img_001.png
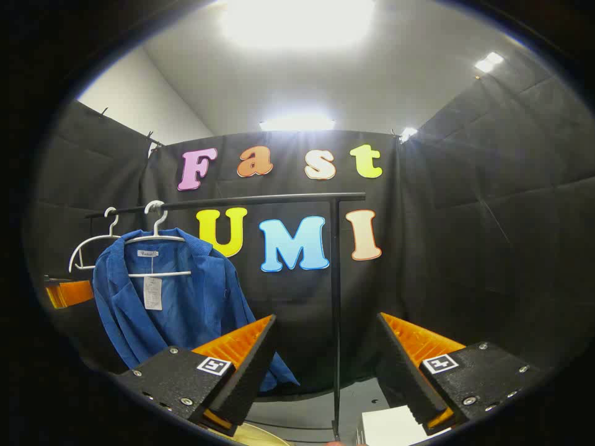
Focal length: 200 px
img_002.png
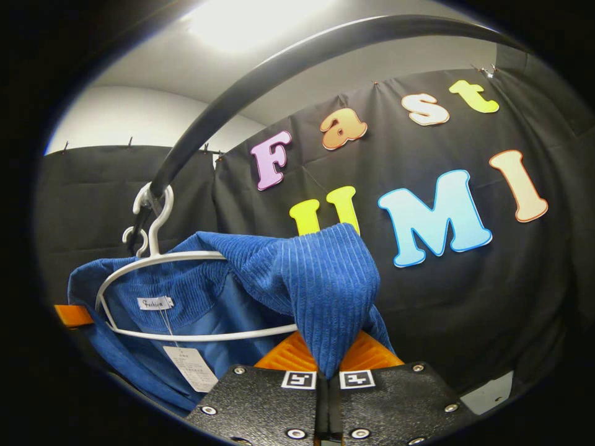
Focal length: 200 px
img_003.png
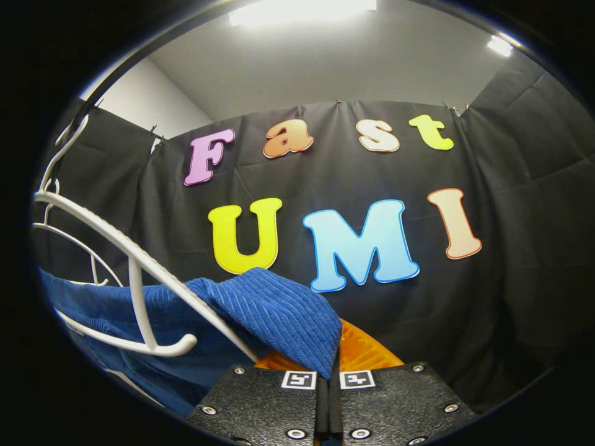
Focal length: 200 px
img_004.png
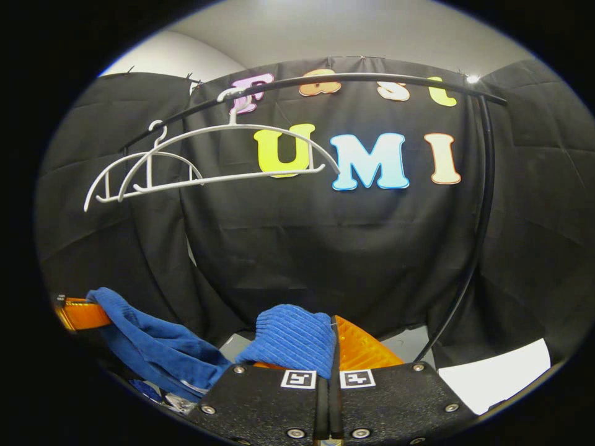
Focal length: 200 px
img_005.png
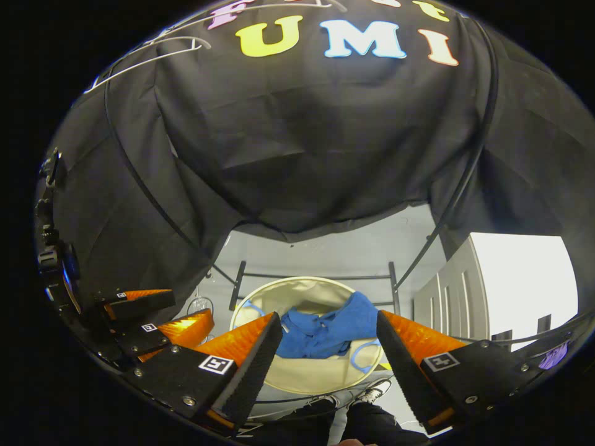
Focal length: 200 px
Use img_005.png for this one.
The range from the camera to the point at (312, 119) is 626 mm.
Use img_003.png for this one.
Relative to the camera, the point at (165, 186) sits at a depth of 785 mm.
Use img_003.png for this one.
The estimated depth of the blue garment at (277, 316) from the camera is 111 mm.
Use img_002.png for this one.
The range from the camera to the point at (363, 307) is 86 mm.
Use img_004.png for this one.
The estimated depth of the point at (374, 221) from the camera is 748 mm.
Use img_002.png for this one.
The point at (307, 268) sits 98 mm from the camera.
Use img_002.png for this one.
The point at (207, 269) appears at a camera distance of 160 mm.
